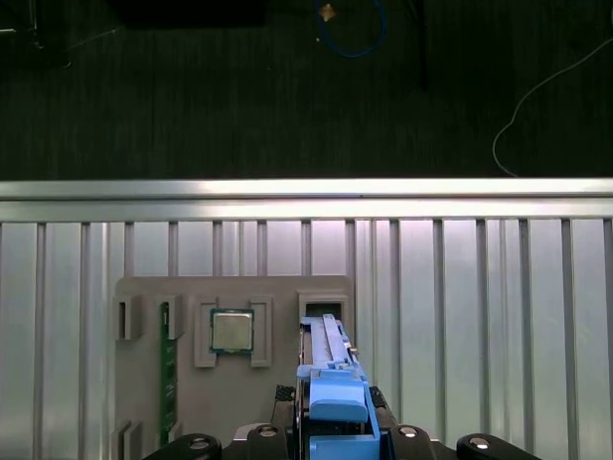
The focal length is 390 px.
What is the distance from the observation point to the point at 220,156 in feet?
3.877

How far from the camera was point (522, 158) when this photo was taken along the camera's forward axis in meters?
1.184

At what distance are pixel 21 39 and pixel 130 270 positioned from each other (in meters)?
1.271

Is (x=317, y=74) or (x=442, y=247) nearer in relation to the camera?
(x=442, y=247)

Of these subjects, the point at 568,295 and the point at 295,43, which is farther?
the point at 295,43

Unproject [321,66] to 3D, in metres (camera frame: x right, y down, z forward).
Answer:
(0.046, -0.500, 1.198)

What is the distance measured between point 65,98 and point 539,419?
1393 millimetres

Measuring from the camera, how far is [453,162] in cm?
118.1

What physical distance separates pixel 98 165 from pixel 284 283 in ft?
3.506

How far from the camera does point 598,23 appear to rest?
1.215 meters

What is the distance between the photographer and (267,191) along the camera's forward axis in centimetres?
35.2

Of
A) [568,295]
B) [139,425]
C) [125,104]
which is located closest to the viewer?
[139,425]

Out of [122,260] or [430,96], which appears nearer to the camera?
[122,260]

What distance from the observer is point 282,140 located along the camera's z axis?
1.183 meters

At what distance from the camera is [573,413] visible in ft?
1.139

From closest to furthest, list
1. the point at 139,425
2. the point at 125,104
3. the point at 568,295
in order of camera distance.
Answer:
1. the point at 139,425
2. the point at 568,295
3. the point at 125,104

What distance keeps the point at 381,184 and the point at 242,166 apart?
876 millimetres

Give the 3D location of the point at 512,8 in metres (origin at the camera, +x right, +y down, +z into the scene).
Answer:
(0.641, -0.690, 1.212)

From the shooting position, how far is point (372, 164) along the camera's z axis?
3.866 feet

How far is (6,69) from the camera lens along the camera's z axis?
1197mm

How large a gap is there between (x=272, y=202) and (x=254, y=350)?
12.9cm

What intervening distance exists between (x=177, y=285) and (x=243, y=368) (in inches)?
3.59

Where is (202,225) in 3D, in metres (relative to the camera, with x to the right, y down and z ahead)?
(-0.093, -0.004, 0.351)
